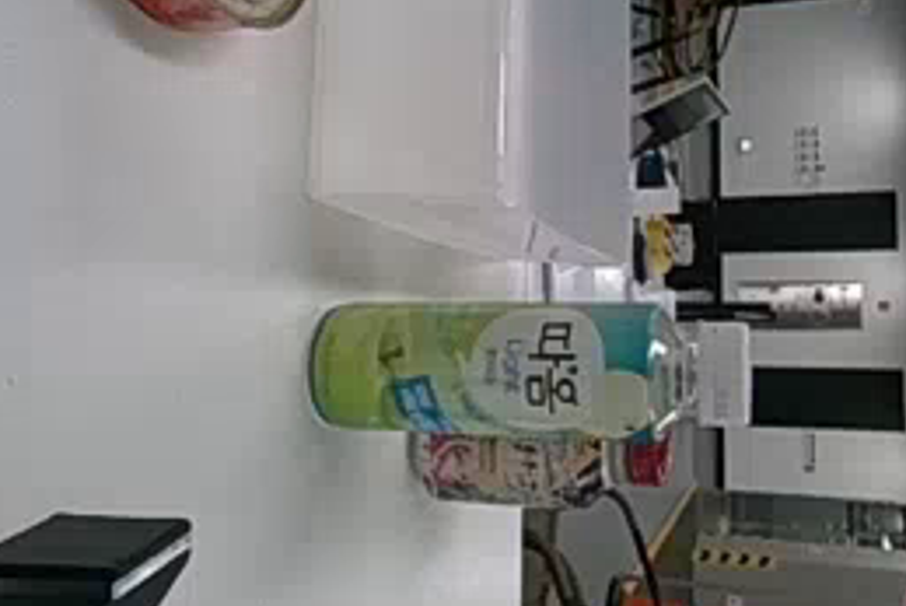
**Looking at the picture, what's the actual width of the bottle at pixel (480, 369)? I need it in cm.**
4.8

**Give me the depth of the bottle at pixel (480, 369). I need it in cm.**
28.5

